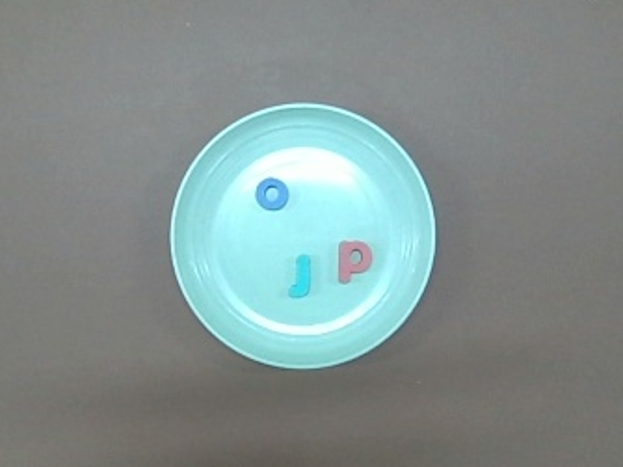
Looking at the picture, what's the actual width of the plate at (302, 211) in centimeters? 19.6
Find the depth of the plate at (302, 211). (Unit: centimeters) 55.6
